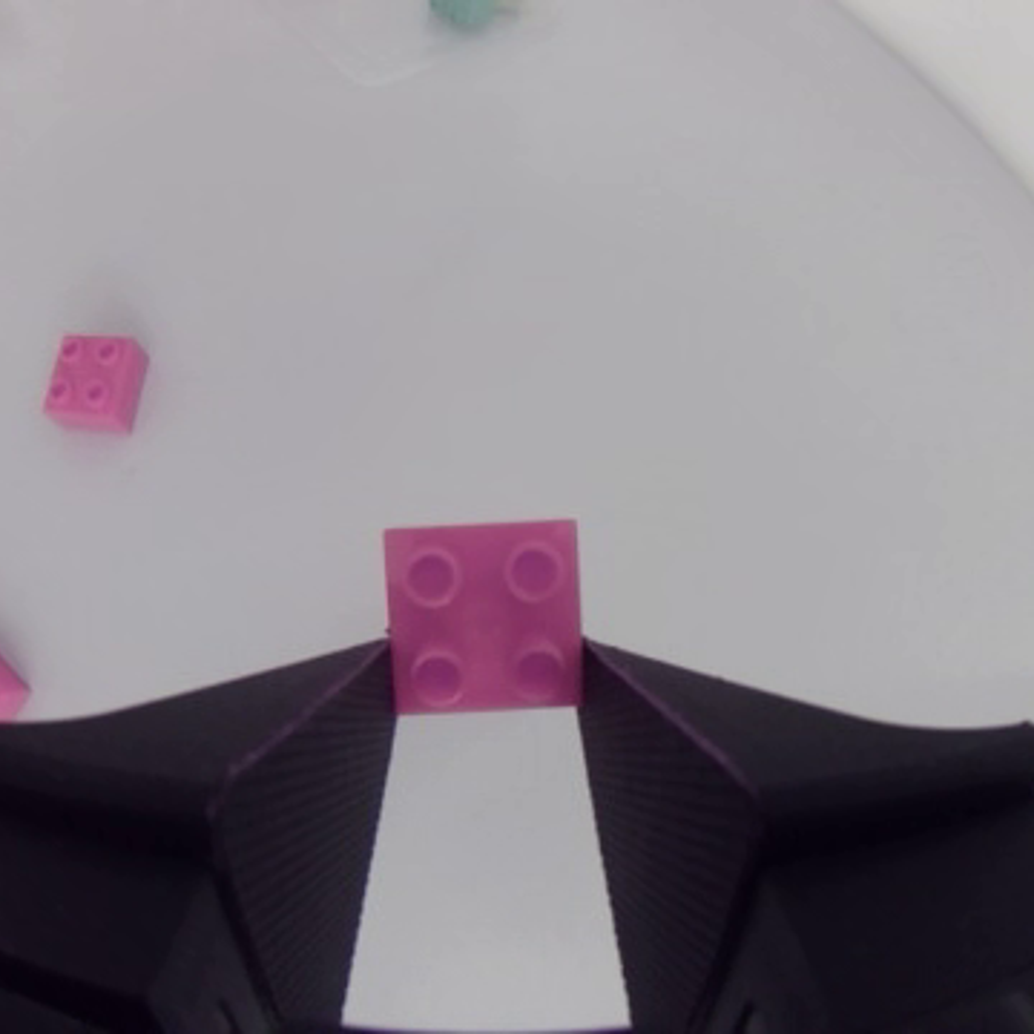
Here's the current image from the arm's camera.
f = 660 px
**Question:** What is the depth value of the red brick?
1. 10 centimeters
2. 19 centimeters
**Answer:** 1

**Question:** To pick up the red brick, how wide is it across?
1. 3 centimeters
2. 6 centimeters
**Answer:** 1

